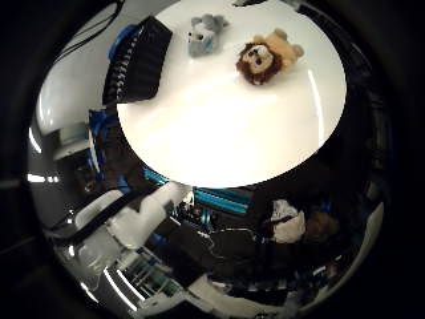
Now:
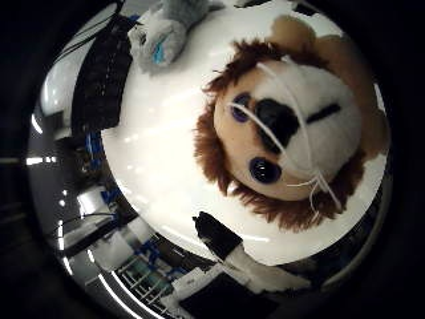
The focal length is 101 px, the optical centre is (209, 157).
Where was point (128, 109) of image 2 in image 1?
[170, 80]
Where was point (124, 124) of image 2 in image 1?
[165, 91]
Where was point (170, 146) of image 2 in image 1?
[215, 86]
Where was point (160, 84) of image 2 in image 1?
[203, 60]
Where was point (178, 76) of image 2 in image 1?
[215, 56]
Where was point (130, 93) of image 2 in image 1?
[172, 70]
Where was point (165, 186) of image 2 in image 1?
[210, 114]
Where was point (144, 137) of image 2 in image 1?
[191, 89]
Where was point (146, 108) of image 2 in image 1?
[193, 73]
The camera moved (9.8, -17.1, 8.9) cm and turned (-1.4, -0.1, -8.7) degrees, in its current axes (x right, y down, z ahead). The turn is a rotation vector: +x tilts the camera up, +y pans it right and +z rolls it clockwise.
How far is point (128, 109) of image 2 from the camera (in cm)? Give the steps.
In image 1: (170, 80)
Lens distortion: too large to triangulate
Estimated depth ~ 17.5 cm
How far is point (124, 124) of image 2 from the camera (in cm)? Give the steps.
In image 1: (165, 91)
Lens distortion: too large to triangulate
Estimated depth ~ 19.5 cm
